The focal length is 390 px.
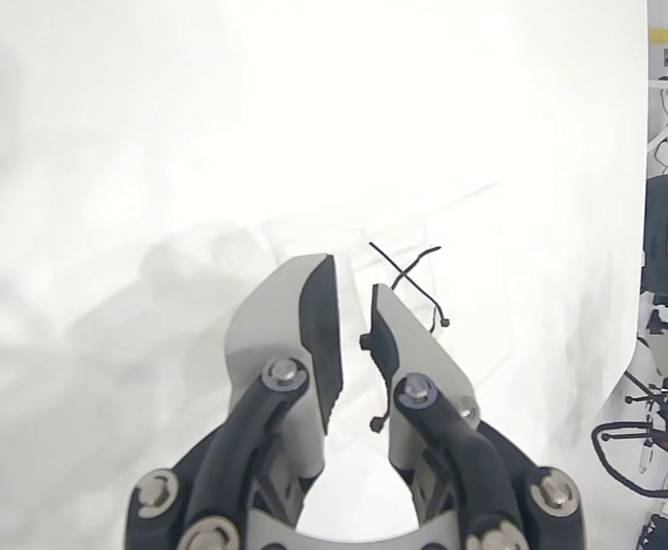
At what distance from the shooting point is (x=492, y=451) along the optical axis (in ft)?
0.239

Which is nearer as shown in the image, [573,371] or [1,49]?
[1,49]

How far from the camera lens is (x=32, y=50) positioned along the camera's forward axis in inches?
4.20

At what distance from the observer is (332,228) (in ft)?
0.576

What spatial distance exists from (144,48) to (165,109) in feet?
0.060

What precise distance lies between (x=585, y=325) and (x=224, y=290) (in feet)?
1.262

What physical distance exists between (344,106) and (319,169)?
1.19 inches

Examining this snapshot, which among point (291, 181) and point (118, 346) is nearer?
point (118, 346)

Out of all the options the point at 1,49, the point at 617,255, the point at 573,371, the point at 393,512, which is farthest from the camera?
the point at 617,255

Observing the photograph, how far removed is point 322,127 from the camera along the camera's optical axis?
0.166 m

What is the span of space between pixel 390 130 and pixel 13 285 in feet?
0.522

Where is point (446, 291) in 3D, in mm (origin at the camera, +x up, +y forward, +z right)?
(-10, 233, 68)

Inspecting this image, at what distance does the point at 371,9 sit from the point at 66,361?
183mm

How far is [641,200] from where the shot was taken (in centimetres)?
44.7

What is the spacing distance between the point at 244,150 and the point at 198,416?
102mm

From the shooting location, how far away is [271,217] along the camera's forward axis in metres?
0.157

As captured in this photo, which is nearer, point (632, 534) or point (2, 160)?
point (2, 160)

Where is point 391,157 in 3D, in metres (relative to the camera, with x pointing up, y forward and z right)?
(0.058, 0.191, 0.028)

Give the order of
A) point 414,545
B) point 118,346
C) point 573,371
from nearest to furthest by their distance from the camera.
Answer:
1. point 414,545
2. point 118,346
3. point 573,371

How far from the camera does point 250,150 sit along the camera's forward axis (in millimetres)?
148

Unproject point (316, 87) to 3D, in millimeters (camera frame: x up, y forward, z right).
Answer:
(77, 161, -7)

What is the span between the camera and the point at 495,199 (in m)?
0.252

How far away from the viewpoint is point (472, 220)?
0.785ft
